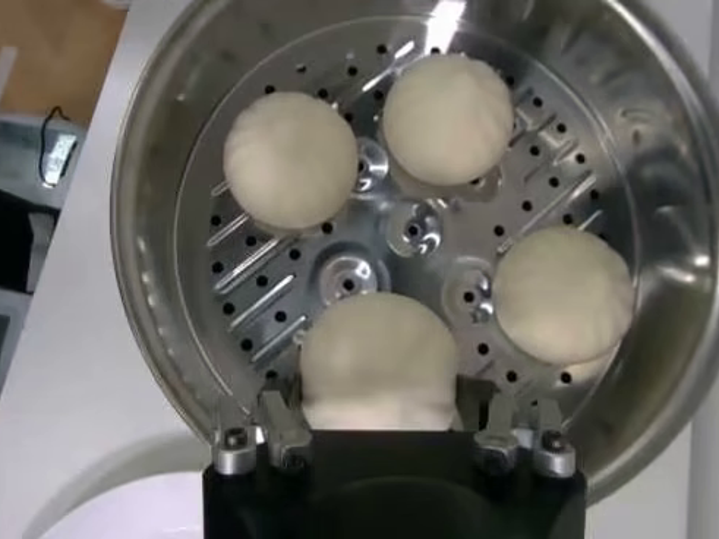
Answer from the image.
* **measured depth of pixel (151, 475):** 39 cm
* **depth reading for pixel (359, 229):** 29 cm
* **pixel (533, 73) range from camera:** 31 cm
* **pixel (366, 34) behind pixel (544, 337) (depth):** 5 cm
* **pixel (639, 454) distance to camera:** 20 cm
* **pixel (486, 216) depth value:** 29 cm
